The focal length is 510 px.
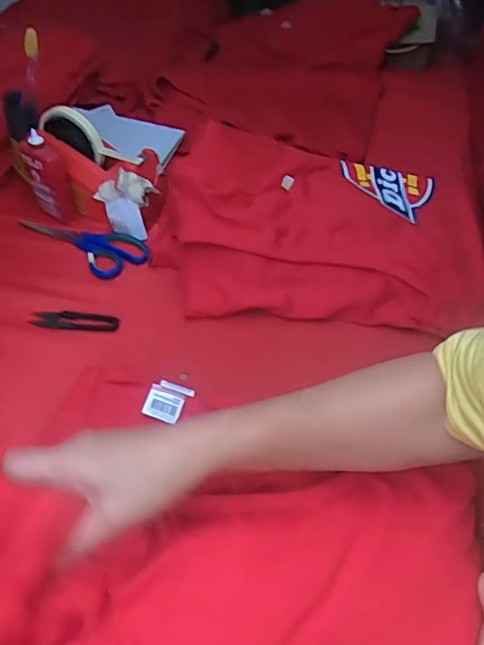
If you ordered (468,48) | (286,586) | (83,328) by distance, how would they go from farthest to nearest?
(468,48), (83,328), (286,586)

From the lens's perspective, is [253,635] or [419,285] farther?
[419,285]

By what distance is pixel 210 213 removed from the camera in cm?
57.3

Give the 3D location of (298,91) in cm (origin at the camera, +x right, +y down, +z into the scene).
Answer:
(10.1, -41.8, 92.5)

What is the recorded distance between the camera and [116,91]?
87.0 centimetres

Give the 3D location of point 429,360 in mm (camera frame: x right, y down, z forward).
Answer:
(138, 28, 376)

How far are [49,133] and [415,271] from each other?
0.481 metres

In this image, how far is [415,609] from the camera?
343 millimetres

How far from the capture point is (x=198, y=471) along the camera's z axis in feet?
1.072

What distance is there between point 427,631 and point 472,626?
3.1 cm

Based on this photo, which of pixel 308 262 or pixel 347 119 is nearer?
pixel 308 262

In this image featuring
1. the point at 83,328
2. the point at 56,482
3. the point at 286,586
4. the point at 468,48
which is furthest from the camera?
the point at 468,48

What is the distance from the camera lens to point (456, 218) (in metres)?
0.630

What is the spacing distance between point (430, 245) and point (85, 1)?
43.04 inches

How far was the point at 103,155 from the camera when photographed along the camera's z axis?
644mm

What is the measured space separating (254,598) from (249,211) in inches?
15.59

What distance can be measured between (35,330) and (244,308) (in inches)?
9.16

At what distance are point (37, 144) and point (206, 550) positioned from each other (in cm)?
50.1

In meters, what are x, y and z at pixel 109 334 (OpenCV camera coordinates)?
(-0.146, 0.014, 0.565)

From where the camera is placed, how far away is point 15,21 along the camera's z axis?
43.30 inches

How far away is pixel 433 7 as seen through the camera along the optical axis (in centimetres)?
94.8

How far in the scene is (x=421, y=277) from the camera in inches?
22.59

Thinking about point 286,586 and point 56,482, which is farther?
point 286,586
